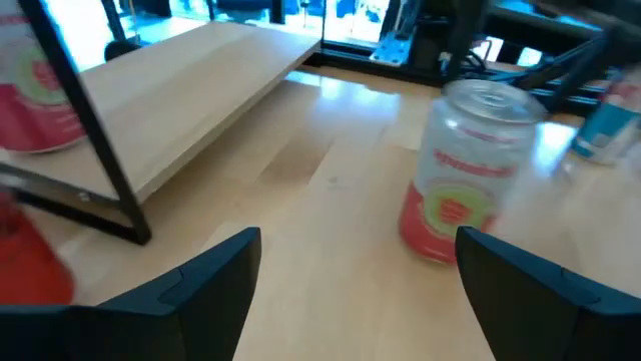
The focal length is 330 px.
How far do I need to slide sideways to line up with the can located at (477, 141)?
Right by 7.5 centimeters.
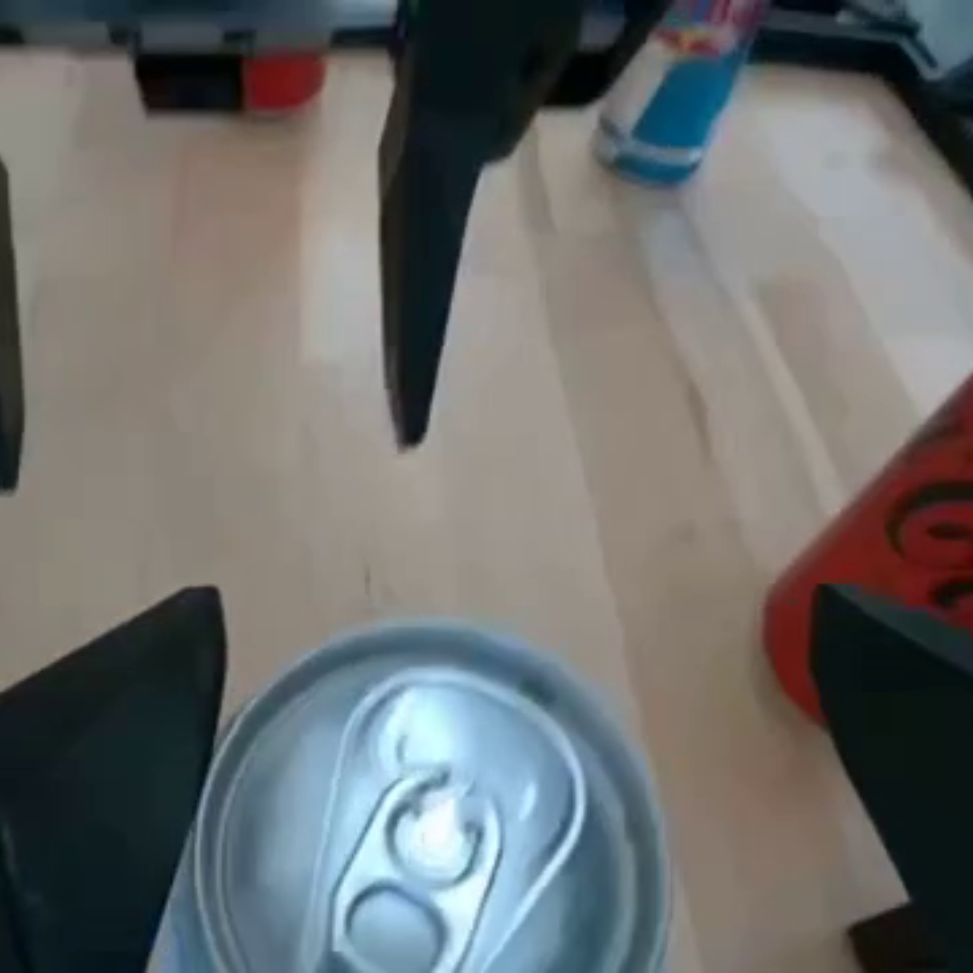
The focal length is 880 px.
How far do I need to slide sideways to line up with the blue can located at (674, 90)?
Right by 9.1 centimeters.
